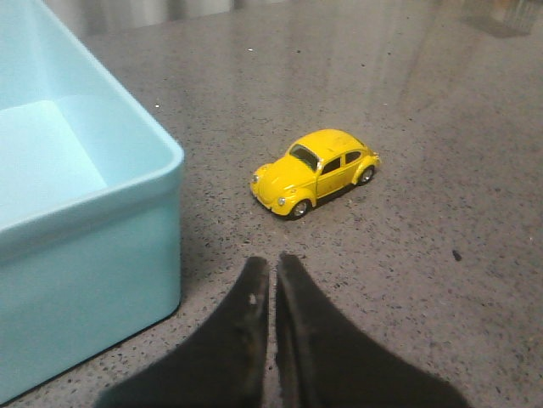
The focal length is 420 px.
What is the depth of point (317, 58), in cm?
54.1
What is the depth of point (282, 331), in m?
0.100
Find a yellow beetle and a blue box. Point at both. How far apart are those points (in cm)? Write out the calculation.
Yellow beetle: at (327, 161), depth ≈ 29.7 cm
Blue box: at (91, 167), depth ≈ 32.7 cm
Gap in the image plane ≈ 18.0 cm
Depth gap = 32.7 − 29.7 = 3.0 cm
Total distance = √(gap in the image plane² + depth gap²) = √(18.0² + 3.0²) = 18.2 cm
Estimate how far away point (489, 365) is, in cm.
22.0
